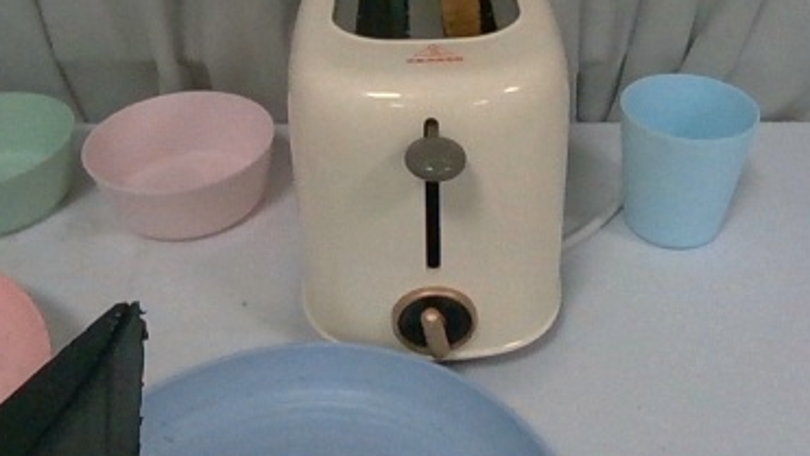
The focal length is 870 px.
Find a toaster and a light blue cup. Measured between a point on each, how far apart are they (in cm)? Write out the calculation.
Toaster: at (429, 136), depth ≈ 35.0 cm
Light blue cup: at (671, 199), depth ≈ 48.6 cm
Difference across the image ≈ 14.6 cm
Depth difference = 48.6 − 35.0 = 13.6 cm
Total distance = √(difference across the image² + depth difference²) = √(14.6² + 13.6²) = 20.0 cm
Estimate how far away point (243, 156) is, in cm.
58.9
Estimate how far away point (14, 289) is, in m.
0.44
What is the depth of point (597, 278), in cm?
48.8
